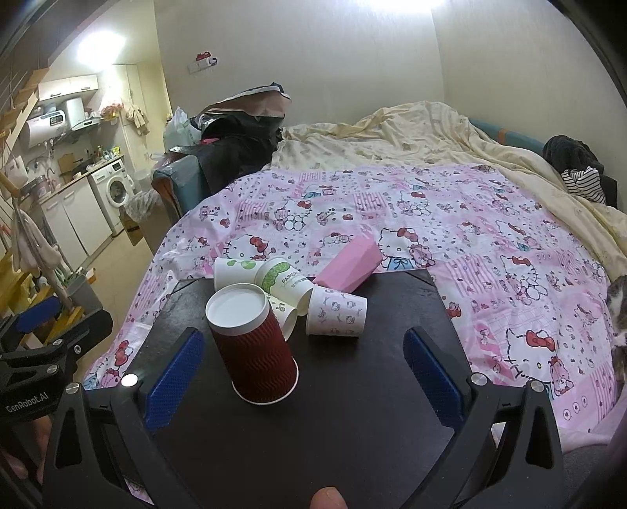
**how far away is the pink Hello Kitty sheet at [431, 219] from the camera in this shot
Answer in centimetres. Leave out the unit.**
52.1

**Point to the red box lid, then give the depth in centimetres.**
not visible

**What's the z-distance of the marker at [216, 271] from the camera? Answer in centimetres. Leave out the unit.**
can't see any marker

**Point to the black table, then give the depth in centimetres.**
[353, 423], 21.9cm

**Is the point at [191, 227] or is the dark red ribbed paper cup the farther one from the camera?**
point at [191, 227]

